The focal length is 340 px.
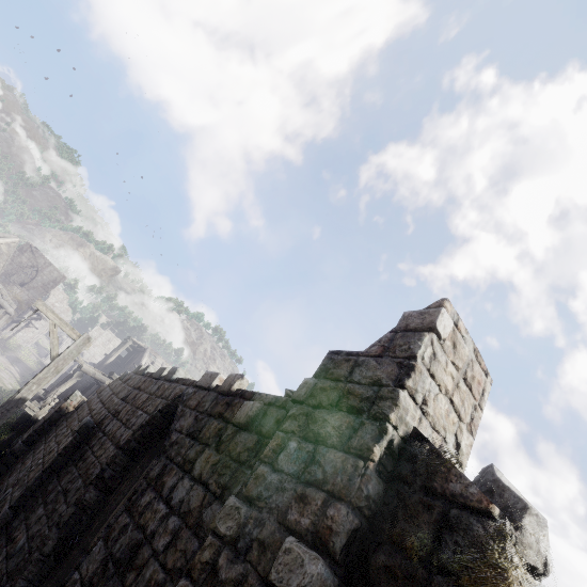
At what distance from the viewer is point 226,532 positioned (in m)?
3.11

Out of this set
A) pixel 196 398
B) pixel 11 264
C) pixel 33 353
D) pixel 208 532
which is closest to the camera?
pixel 208 532

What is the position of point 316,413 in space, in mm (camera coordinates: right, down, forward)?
(237, 1260, 3635)

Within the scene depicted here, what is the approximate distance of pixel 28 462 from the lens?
1088 centimetres

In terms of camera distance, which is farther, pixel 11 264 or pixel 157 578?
pixel 11 264

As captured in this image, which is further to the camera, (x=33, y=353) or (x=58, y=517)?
(x=33, y=353)

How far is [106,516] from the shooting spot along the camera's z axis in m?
6.08

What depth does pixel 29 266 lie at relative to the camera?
39.9 meters

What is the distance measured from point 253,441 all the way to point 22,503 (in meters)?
7.45

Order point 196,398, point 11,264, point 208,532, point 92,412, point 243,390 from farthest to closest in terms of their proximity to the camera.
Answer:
point 11,264, point 92,412, point 196,398, point 243,390, point 208,532

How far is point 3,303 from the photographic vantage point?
27.7 m

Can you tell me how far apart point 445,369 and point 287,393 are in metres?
2.20

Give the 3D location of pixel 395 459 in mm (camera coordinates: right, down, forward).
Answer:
(865, 1415, 2990)

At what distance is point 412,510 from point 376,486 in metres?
0.30

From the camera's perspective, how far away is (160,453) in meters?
5.74

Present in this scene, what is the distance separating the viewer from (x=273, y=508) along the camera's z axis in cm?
304

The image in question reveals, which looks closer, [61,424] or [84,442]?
[84,442]

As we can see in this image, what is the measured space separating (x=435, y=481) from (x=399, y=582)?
70cm

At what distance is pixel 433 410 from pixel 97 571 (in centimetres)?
474

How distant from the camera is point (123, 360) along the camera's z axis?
4326 cm

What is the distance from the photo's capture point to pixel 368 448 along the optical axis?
9.57 ft

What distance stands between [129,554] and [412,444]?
387 centimetres

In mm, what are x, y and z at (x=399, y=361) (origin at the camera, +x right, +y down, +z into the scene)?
(1061, 682, 3483)
